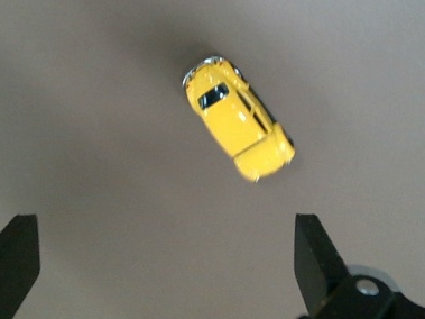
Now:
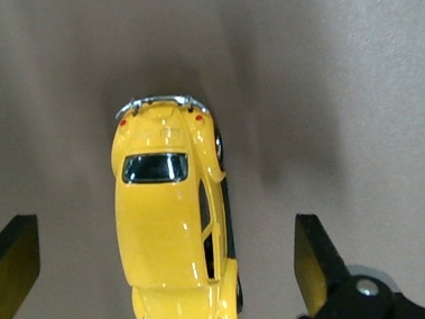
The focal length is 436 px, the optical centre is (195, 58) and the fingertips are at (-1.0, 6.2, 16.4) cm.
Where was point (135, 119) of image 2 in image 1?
[192, 81]
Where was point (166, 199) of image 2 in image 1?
[225, 107]
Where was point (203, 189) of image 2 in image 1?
[240, 94]
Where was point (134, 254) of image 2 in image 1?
[224, 140]
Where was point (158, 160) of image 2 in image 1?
[212, 92]
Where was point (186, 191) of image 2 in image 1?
[232, 99]
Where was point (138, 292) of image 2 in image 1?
[236, 158]
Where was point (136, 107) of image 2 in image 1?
[190, 76]
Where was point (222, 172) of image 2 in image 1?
[246, 83]
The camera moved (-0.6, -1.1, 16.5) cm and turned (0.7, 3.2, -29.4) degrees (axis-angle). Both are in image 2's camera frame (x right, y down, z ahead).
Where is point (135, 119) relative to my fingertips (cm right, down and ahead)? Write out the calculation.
Match in image 1: (192, 81)
Lens distortion: small
With the camera's turn undone = (192, 81) rotated by (-0.7, -3.2, 29.4) degrees = (156, 76)
Disparity in y = 76 − 119 = -43 px
Pixels from centre = 76 − 58 = 18 px
Depth = (focal length × move down − pixels from centre × move ahead) ÷ disparity = (436 × (-1.1) − 18 × 16.5) ÷ (-43) = (-479.6 − 297) ÷ (-43) = -776.6 ÷ (-43) = 18.1 cm
Right of the camera = (x − centre x) × depth ÷ focal length = (135 − 195) × 18.1 ÷ 436 = -2.5 cm
Down from the camera = (y − centre y) × depth ÷ focal length = (119 − 58) × 18.1 ÷ 436 = 2.5 cm
From the fingertips = (right, down, depth) − fingertips = (-2.5, 2.5, 18.1) − (-1.0, 6.2, 16.4) = (-1.5, -3.7, 1.7) cm
If I closed now, would that point be between the fingertips? no
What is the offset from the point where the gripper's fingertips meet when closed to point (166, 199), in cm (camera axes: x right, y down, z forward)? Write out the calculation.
Match in image 1: (225, 107)
Lens distortion: small
With the camera's turn undone = (225, 107) rotated by (-0.7, -3.2, 29.4) degrees = (172, 114)
Disparity in y = 114 − 199 = -85 px
Pixels from centre = 114 − 58 = 56 px
Depth = (focal length × move down − pixels from centre × move ahead) ÷ disparity = (436 × (-1.1) − 56 × 16.5) ÷ (-85) = (-479.6 − 924) ÷ (-85) = -1403.6 ÷ (-85) = 16.5 cm
Right of the camera = (x − centre x) × depth ÷ focal length = (166 − 195) × 16.5 ÷ 436 = -1.1 cm
Down from the camera = (y − centre y) × depth ÷ focal length = (199 − 58) × 16.5 ÷ 436 = 5.3 cm
From the fingertips = (right, down, depth) − fingertips = (-1.1, 5.3, 16.5) − (-1.0, 6.2, 16.4) = (-0.1, -0.9, 0.1) cm
If I closed now, would that point be between the fingertips? yes
